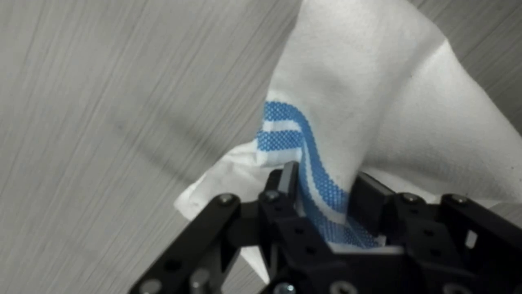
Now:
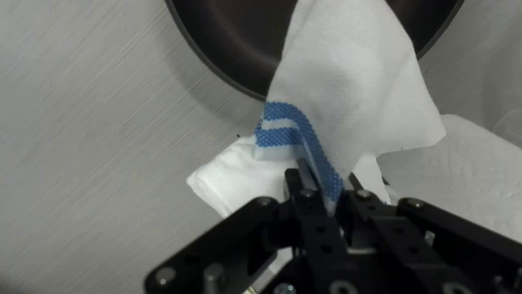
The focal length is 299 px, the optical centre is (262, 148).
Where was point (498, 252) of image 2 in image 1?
on the gripper
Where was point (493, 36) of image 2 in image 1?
out of view
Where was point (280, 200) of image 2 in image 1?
moved
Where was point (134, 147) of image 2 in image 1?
hidden
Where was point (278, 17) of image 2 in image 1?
out of view
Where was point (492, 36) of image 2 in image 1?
out of view
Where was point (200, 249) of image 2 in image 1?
on the gripper
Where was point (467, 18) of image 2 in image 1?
out of view
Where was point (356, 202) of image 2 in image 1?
on the gripper
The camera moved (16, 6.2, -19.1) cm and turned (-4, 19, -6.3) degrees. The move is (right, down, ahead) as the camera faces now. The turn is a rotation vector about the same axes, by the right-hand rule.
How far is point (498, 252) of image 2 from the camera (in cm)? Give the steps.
Match in image 1: it moves with the camera, so can't triangulate
Estimated depth ≈ 9.6 cm
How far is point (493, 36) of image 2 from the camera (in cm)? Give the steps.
Match in image 1: out of view, so can't triangulate
Estimated depth ≈ 37.3 cm
